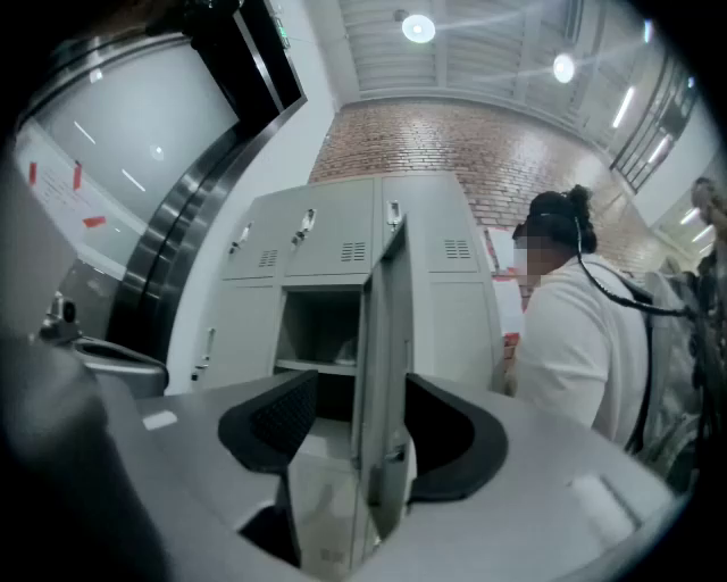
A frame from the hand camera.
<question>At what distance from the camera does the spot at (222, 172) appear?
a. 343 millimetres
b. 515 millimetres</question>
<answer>b. 515 millimetres</answer>
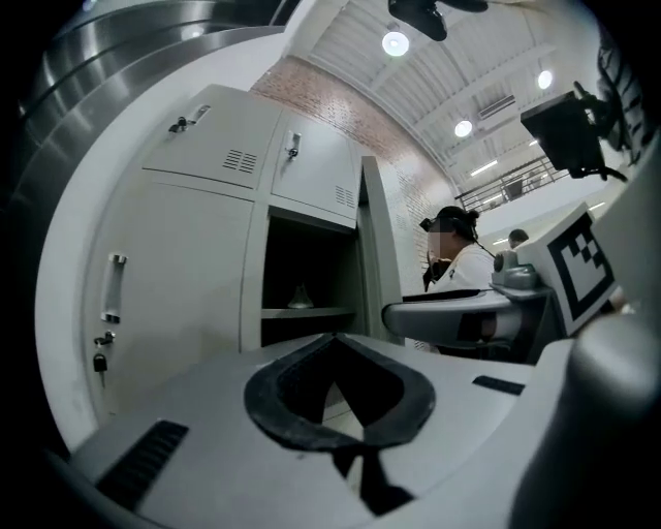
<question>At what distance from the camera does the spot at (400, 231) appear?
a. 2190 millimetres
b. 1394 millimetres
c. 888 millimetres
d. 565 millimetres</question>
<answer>d. 565 millimetres</answer>
